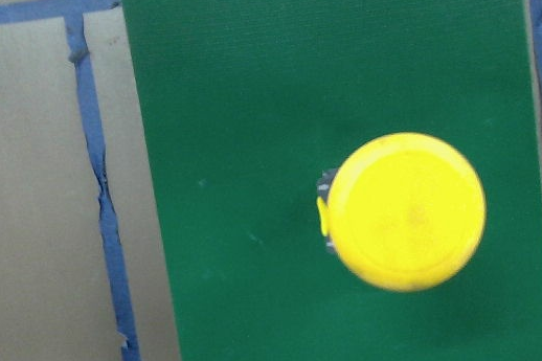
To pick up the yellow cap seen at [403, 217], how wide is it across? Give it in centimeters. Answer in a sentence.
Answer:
The width across the yellow cap seen at [403, 217] works out to 4.4 centimeters.
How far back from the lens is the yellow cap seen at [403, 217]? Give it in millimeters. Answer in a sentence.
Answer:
The camera is separated from the yellow cap seen at [403, 217] by 131 millimeters.
